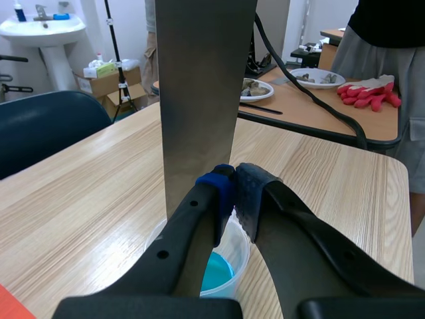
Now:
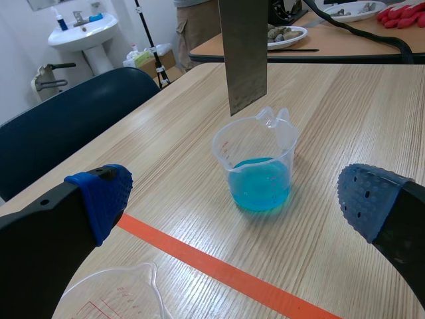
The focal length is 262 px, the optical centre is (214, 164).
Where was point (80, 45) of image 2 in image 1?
[36, 41]
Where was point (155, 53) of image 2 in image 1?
[119, 68]
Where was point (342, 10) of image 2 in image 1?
[307, 75]
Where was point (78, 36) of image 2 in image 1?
[36, 31]
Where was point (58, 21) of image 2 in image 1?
[16, 10]
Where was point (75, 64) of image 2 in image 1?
[27, 60]
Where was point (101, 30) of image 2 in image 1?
[65, 31]
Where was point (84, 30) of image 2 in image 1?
[45, 26]
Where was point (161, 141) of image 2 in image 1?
[96, 195]
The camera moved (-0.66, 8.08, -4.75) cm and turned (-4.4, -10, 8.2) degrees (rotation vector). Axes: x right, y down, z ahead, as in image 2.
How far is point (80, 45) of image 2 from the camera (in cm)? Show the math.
In image 1: (36, 41)
Lens distortion: small
Without the rotation = (36, 41) rotated by (4.4, 10, -8.2) degrees = (76, 52)
Disparity in y = 52 − 45 = 7 px, too small to triangulate
Estimated depth ≈ 206.3 cm
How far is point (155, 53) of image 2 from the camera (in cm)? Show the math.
In image 1: (119, 68)
Lens distortion: small
Without the rotation = (119, 68) rotated by (4.4, 10, -8.2) degrees = (152, 61)
Disparity in y = 61 − 53 = 8 px, too small to triangulate
Estimated depth ≈ 188.5 cm
